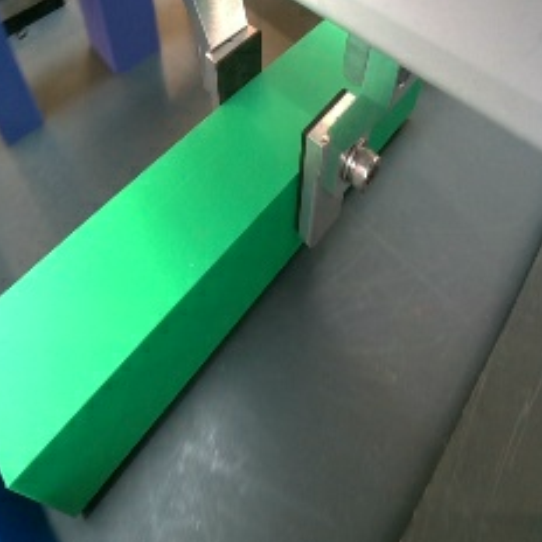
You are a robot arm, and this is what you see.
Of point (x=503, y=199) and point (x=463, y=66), point (x=463, y=66) is higher.
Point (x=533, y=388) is 2 centimeters above the tabletop.
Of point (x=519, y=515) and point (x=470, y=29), point (x=470, y=29) is higher.
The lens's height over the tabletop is 13 centimeters.
